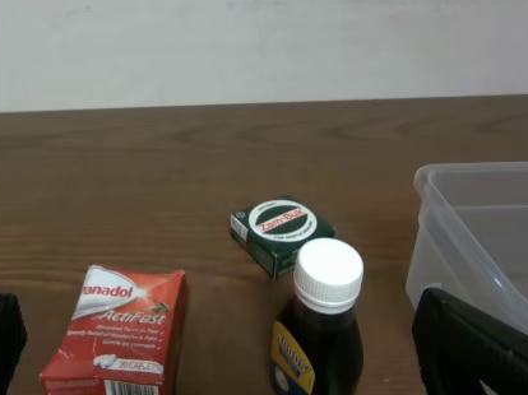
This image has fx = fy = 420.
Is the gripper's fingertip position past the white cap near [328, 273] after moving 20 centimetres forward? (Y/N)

Y

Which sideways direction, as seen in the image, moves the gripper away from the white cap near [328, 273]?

left

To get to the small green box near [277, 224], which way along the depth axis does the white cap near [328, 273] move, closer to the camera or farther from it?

farther

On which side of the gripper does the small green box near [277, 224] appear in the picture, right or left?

right

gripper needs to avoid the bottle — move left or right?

left

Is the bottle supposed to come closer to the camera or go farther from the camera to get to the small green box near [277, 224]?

farther

